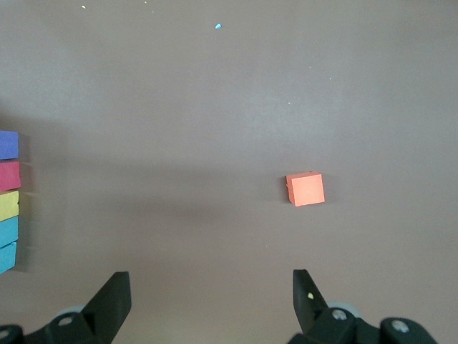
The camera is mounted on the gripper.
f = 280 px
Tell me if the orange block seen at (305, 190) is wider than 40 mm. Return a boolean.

true

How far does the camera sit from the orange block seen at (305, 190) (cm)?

Maybe 56.4 cm.

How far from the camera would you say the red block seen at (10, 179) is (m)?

Around 0.607 m.

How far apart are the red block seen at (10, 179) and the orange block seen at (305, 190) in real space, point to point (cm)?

Roughly 64.2 cm in a straight line.

